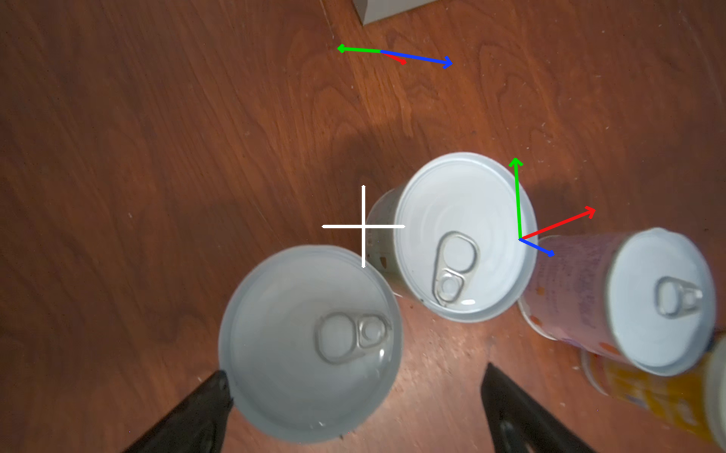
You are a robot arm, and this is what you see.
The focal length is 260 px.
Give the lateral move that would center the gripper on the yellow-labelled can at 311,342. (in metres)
left by 0.018 metres
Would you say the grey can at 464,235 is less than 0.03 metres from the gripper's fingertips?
no
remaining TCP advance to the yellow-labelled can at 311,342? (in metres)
~0.016 metres
